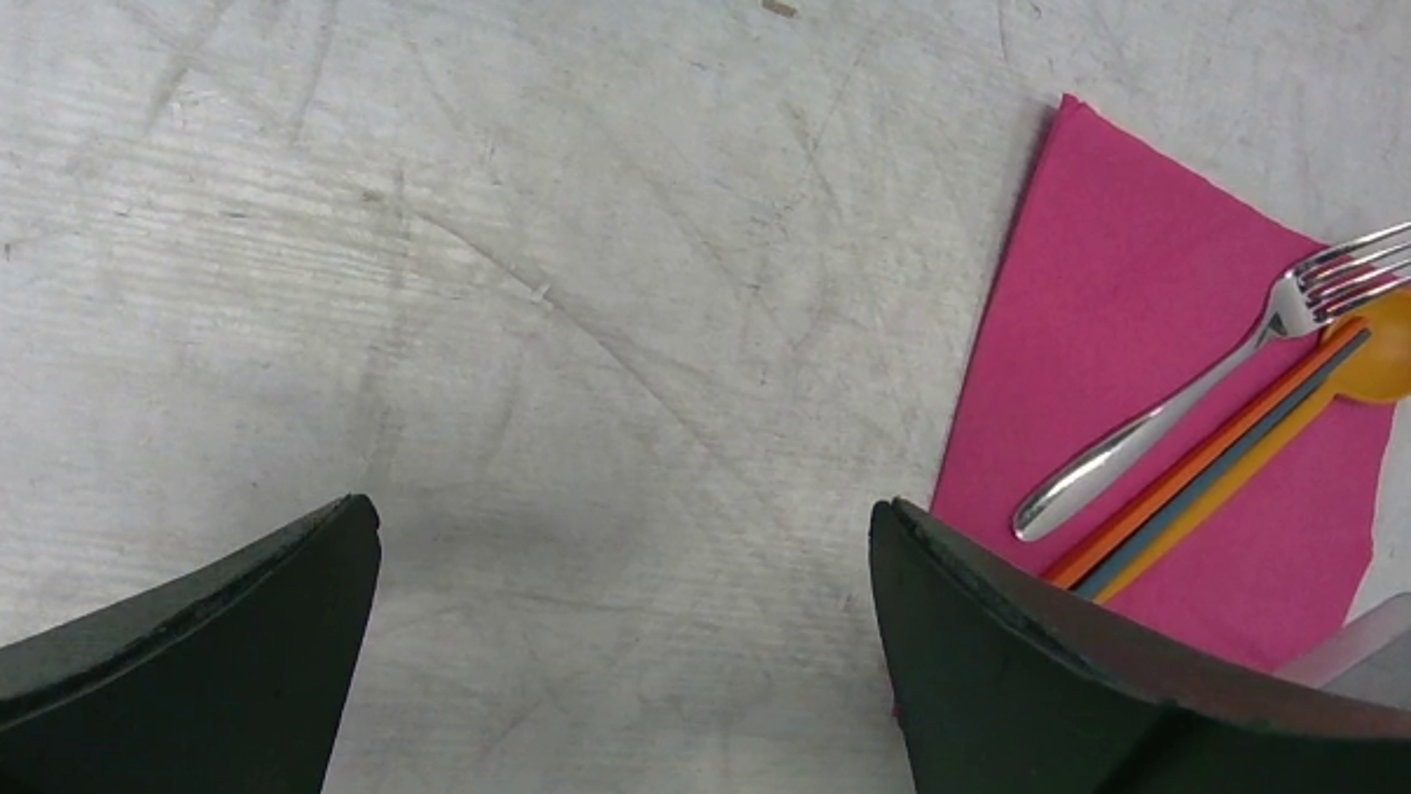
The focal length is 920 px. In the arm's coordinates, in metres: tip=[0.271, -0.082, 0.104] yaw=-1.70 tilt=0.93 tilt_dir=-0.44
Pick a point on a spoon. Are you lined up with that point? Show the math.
Spoon: at (1372, 375)
Spot straight below the gripper: (506, 470)
Gap right in the picture ≈ 0.321 m
Gap up in the picture ≈ 0.030 m
Picture right, in the arm's axes = (cos(yaw), sin(yaw)) = (cos(-1.70), sin(-1.70)) = (-0.129, -0.992)
Picture up, in the arm's axes = (-sin(yaw), cos(yaw)) = (0.992, -0.129)
Move = gap right × picture right + gap up × picture up = 0.321 × (-0.129, -0.992) + 0.030 × (0.992, -0.129) = (-0.012, -0.322) m
Target = tip + move = (0.271, -0.082) + (-0.012, -0.322) = (0.259, -0.404) m
Distance to move = √((-0.012)² + (-0.322)²) = 0.322 m
Lined up (within 0.02 m)? 0.322 ≥ 0.02, so no
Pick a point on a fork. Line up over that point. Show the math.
Fork: at (1334, 282)
Spot straight below the gripper: (506, 470)
Gap right in the picture ≈ 0.300 m
Gap up in the picture ≈ 0.063 m
Picture right, in the arm's axes = (cos(yaw), sin(yaw)) = (cos(-1.70), sin(-1.70)) = (-0.129, -0.992)
Picture up, in the arm's axes = (-sin(yaw), cos(yaw)) = (0.992, -0.129)
Move = gap right × picture right + gap up × picture up = 0.300 × (-0.129, -0.992) + 0.063 × (0.992, -0.129) = (0.024, -0.306) m
Target = tip + move = (0.271, -0.082) + (0.024, -0.306) = (0.295, -0.388) m
Distance to move = √(0.024² + (-0.306)²) = 0.307 m
Lined up to begin with (within 0.02 m)? 0.307 ≥ 0.02, so no
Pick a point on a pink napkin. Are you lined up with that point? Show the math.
Pink napkin: at (1138, 270)
Spot straight below the gripper: (506, 470)
Gap right in the picture ≈ 0.211 m
Gap up in the picture ≈ 0.063 m
Picture right, in the arm's axes = (cos(yaw), sin(yaw)) = (cos(-1.70), sin(-1.70)) = (-0.129, -0.992)
Picture up, in the arm's axes = (-sin(yaw), cos(yaw)) = (0.992, -0.129)
Move = gap right × picture right + gap up × picture up = 0.211 × (-0.129, -0.992) + 0.063 × (0.992, -0.129) = (0.035, -0.217) m
Target = tip + move = (0.271, -0.082) + (0.035, -0.217) = (0.306, -0.299) m
Distance to move = √(0.035² + (-0.217)²) = 0.220 m
Lined up (within 0.02 m)? 0.220 ≥ 0.02, so no
